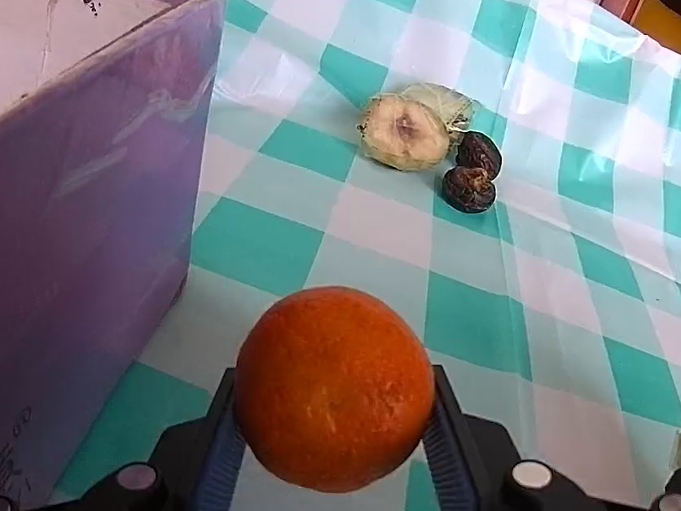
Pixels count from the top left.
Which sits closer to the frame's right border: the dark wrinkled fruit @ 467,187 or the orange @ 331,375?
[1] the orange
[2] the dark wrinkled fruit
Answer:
2
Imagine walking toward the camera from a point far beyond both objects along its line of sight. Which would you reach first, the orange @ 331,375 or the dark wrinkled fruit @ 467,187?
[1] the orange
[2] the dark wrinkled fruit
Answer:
2
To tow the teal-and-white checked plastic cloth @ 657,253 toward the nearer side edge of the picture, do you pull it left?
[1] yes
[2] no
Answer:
2
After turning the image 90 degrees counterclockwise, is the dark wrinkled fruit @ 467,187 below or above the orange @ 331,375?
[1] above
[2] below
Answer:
1
